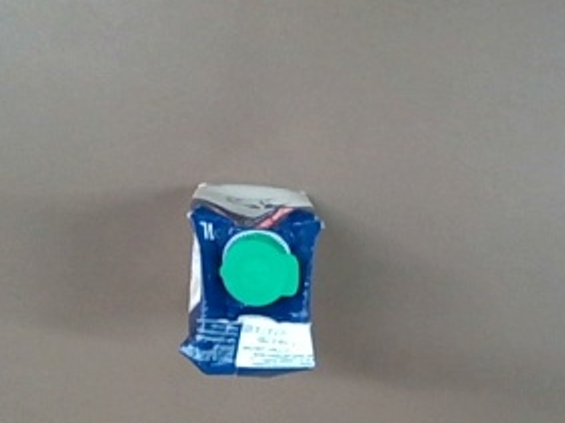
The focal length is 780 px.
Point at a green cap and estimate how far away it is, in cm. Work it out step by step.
Pixel: (255, 271)
Endpoints: (219, 269), (299, 269)
Apparent size = 299 - 219 = 80 px
Actual size ~ 3.5 cm
Depth = focal length * actual size / apparent size = 780 * 3.5 / 80 = 34.1 cm
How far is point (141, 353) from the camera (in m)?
0.554
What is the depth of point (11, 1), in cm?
51.7
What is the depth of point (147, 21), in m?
0.520
